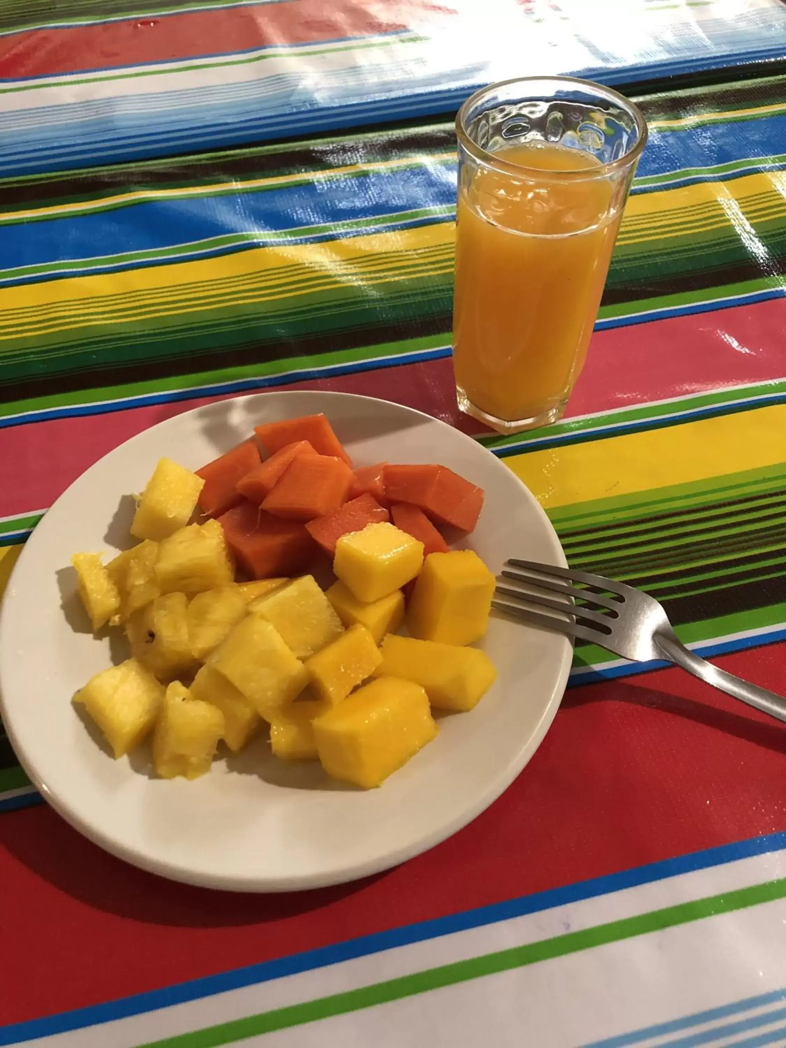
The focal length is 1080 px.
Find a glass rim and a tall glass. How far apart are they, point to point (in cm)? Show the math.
Glass rim: pixel (552, 174), depth ≈ 36.9 cm
Tall glass: pixel (535, 240), depth ≈ 38.7 cm
Offset across the image ≈ 1.8 cm
Depth offset = 38.7 - 36.9 = 1.8 cm
Total distance = √(offset across the image² + depth offset²) = √(1.8² + 1.8²) = 2.5 cm
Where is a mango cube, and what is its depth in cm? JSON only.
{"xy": [374, 732], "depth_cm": 31.7}
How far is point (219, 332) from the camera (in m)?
0.49
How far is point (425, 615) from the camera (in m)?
0.36
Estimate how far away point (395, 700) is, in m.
0.33
